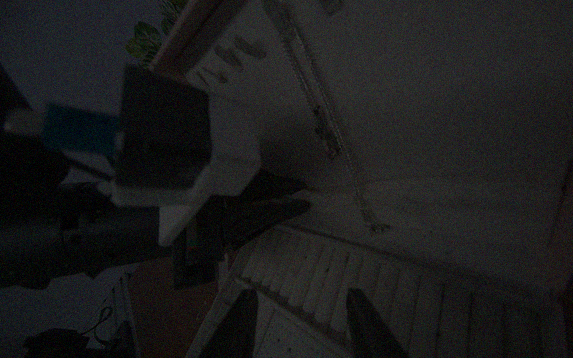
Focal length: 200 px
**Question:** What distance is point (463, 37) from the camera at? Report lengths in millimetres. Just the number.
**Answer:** 83

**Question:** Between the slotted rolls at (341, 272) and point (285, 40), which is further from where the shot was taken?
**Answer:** slotted rolls at (341, 272)

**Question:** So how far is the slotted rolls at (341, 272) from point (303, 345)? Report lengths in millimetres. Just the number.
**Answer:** 70

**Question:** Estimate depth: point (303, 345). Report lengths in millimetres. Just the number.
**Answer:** 184

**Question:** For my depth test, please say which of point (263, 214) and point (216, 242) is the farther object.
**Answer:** point (263, 214)

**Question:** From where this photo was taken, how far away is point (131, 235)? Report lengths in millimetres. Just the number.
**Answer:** 139

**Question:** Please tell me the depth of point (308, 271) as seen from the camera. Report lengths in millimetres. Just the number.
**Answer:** 213

